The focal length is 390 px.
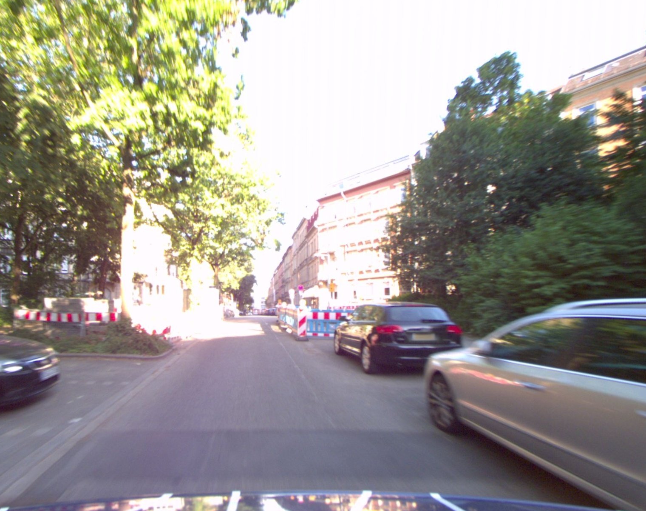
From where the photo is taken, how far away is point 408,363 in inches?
282

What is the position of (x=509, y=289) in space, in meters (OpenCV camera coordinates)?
(4.85, 1.01, 11.99)

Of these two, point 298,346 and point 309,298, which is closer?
point 298,346

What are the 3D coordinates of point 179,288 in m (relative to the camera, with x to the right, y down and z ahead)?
(-9.27, 2.08, 23.29)

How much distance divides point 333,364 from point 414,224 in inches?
377

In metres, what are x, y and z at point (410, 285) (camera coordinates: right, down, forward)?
(4.69, 1.88, 24.22)

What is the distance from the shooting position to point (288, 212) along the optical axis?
77.4 ft

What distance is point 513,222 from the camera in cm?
1771

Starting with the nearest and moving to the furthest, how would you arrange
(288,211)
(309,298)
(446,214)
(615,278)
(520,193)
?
(615,278) < (520,193) < (446,214) < (288,211) < (309,298)

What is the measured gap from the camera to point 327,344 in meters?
13.2

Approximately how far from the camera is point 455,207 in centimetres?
1807

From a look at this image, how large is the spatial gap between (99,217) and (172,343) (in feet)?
31.9

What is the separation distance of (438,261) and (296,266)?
63.6 meters

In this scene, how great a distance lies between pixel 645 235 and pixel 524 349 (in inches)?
373

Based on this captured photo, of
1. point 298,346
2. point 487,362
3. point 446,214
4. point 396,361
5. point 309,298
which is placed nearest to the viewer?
point 487,362

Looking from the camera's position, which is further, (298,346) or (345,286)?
(345,286)

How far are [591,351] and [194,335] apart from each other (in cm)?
1359

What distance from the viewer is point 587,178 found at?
58.7 ft

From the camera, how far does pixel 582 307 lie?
37.0 ft

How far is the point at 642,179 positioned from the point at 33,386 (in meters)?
14.7

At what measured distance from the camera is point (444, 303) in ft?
64.7

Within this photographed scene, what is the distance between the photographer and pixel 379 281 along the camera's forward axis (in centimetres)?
4607

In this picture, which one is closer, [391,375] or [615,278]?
[391,375]
